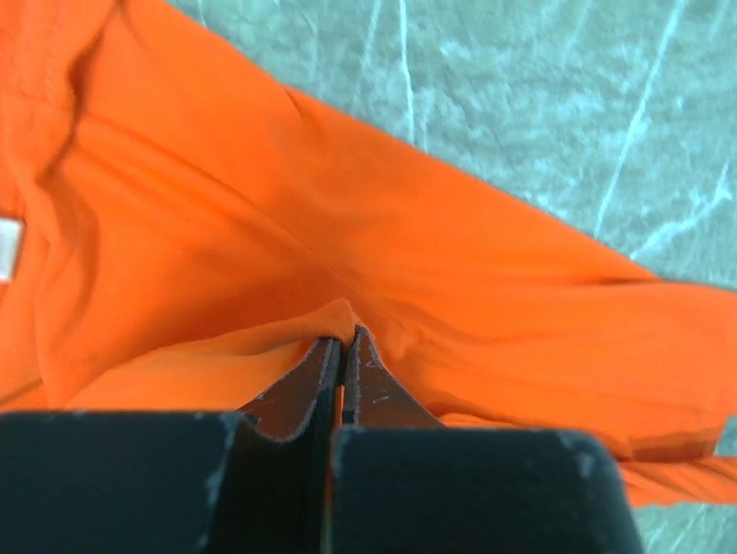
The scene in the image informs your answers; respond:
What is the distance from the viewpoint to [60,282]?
0.192 m

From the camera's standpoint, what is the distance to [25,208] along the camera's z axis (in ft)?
0.600

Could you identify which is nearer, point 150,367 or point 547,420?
point 150,367

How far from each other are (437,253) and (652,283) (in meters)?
0.196

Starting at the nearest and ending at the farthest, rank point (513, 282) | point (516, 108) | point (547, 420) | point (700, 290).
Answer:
point (516, 108) → point (513, 282) → point (547, 420) → point (700, 290)

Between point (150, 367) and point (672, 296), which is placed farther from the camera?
point (672, 296)

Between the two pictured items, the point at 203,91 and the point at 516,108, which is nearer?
the point at 203,91

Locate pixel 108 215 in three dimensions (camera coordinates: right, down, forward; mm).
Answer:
(-114, -27, 198)

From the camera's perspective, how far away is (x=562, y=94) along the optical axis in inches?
11.20

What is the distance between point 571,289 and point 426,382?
0.122m

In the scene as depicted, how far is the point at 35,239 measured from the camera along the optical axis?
0.187 m

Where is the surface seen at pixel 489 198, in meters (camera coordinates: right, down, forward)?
(0.073, -0.047, 0.275)

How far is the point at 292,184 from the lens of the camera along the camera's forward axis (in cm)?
22.4

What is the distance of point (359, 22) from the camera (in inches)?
8.90

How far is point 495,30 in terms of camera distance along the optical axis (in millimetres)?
256

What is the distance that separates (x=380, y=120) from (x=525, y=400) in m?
0.221

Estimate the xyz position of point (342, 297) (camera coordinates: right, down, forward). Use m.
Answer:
(-0.014, 0.011, 0.251)

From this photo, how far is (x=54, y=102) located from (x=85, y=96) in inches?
0.47

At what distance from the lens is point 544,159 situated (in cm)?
29.1

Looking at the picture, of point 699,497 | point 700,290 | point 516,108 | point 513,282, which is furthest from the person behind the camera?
point 699,497

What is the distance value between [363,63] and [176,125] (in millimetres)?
97

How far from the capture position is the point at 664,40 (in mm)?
307

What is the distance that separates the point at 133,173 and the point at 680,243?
39.0 centimetres
